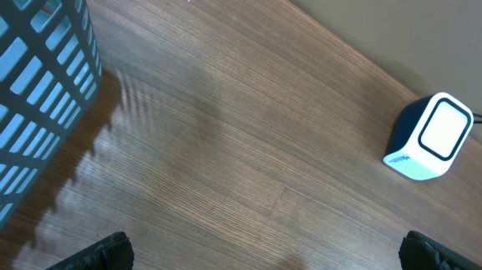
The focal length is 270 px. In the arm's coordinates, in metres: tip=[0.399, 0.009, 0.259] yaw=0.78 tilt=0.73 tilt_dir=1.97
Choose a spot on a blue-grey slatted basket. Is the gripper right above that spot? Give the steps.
Blue-grey slatted basket: at (51, 67)
Spot straight below the gripper: (199, 217)
Gap right in the image: about -0.129 m
Gap up in the image: about 0.116 m
Image right, in the arm's axes = (cos(yaw), sin(yaw)) = (cos(0.78), sin(0.78)) = (0.711, 0.703)
Image up, in the arm's axes = (-sin(yaw), cos(yaw)) = (-0.703, 0.711)
Move = gap right * image right + gap up * image up = -0.129 * (0.711, 0.703) + 0.116 * (-0.703, 0.711) = (-0.173, -0.008) m
New position = tip + move = (0.399, 0.009) + (-0.173, -0.008) = (0.226, 0.001) m
Length of the move = sqrt((-0.173)^2 + (-0.008)^2) = 0.173 m
Lined up (within 0.02 m)? 0.173 >= 0.02, so no
